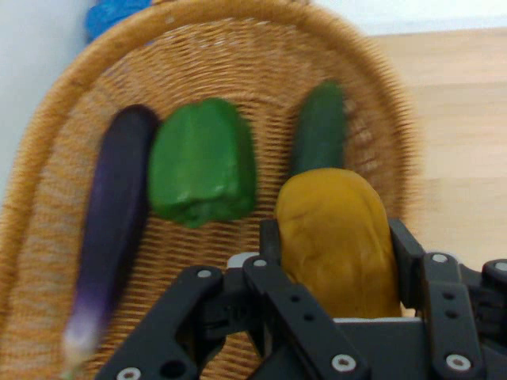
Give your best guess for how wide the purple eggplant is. 37 mm.
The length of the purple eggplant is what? 180 mm.
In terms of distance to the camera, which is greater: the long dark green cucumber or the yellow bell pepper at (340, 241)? The long dark green cucumber.
